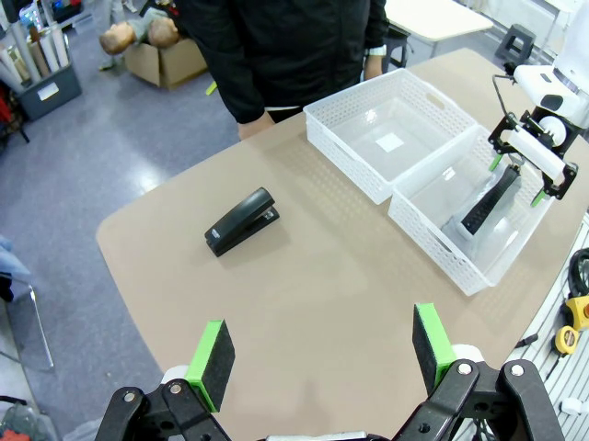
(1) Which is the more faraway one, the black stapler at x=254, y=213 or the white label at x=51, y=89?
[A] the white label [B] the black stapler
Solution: A
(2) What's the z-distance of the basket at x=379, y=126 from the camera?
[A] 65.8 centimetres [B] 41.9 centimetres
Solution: A
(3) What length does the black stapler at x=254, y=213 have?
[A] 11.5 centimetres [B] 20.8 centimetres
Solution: A
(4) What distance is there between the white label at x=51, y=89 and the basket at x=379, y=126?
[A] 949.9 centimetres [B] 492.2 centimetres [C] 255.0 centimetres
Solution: C
